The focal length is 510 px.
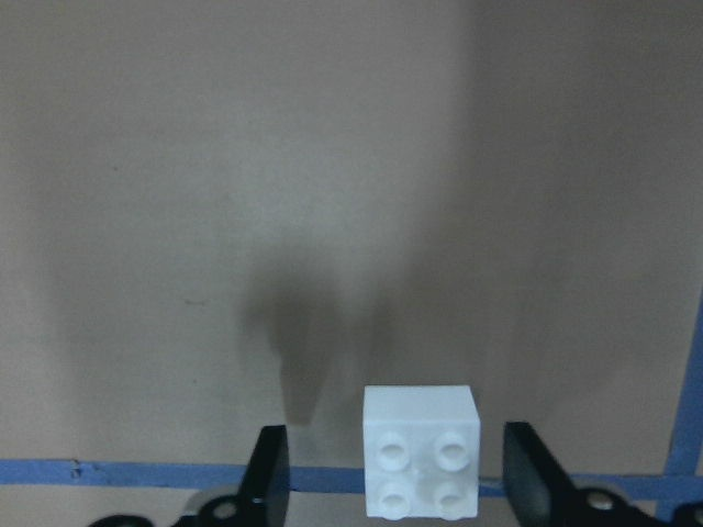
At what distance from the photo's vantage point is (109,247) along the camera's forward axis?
0.148 meters

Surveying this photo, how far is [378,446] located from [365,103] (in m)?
0.092

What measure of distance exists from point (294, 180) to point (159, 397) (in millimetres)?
83

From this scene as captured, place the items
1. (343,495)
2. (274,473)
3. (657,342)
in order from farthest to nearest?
(343,495) → (657,342) → (274,473)

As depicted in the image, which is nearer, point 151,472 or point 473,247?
point 473,247

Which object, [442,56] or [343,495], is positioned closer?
[442,56]

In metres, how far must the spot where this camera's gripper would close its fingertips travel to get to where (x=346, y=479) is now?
0.021

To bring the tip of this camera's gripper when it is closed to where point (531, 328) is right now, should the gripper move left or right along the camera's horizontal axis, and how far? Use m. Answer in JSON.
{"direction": "right", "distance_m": 0.039}

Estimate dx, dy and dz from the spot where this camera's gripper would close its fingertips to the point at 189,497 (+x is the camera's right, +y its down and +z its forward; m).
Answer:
(-0.069, 0.022, 0.013)

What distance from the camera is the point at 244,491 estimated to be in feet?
0.383

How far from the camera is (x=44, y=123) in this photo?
13.9cm

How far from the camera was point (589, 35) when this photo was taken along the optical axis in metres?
0.126

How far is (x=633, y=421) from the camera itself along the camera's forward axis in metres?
0.156

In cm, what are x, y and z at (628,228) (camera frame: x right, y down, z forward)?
(7.5, -1.0, 13.9)

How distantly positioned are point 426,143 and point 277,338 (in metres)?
0.072

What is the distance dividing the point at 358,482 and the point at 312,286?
70mm

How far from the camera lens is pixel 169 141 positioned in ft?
0.454

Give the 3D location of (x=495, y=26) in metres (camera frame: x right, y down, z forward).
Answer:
(0.035, -0.059, 0.126)

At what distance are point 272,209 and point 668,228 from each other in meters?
0.108

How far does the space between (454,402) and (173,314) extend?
8.7 cm

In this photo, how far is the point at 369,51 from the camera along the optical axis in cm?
12.9

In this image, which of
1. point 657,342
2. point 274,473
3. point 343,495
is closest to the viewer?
point 274,473

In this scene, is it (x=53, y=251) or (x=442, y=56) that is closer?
(x=442, y=56)

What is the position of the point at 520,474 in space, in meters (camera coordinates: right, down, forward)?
(0.045, 0.056, 0.137)

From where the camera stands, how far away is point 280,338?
15.4 centimetres

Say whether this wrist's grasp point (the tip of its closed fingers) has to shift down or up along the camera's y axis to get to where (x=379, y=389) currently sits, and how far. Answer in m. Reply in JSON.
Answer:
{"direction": "up", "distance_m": 0.020}

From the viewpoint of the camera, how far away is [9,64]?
135mm
